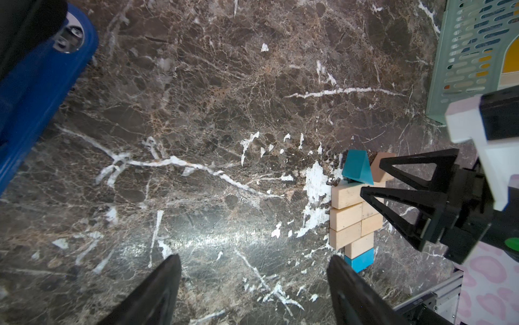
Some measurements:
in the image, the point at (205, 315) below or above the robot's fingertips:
below
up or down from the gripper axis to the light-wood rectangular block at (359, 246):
down
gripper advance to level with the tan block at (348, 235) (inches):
6
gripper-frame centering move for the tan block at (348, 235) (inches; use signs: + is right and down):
(6, 6)
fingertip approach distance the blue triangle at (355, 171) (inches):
7
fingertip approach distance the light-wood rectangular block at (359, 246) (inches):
6
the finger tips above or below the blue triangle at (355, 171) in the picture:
below
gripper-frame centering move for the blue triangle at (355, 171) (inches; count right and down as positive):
(6, 2)
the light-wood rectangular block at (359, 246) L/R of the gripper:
right
